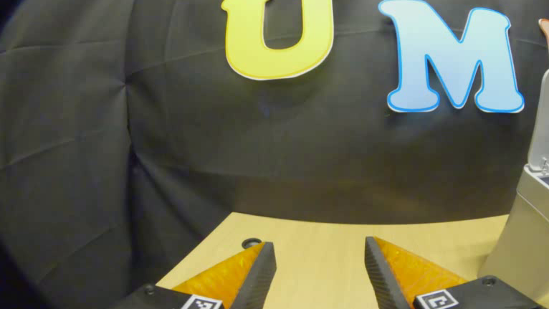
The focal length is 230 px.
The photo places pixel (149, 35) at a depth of twenty-six inches.
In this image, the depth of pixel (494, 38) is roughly eleven inches.
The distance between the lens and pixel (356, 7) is sixteen inches.
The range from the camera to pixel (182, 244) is thirty-five inches.
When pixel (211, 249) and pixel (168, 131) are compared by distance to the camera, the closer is pixel (211, 249).
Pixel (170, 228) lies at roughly thirty-six inches from the camera.
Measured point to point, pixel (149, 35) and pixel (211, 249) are thirty-three inches apart.
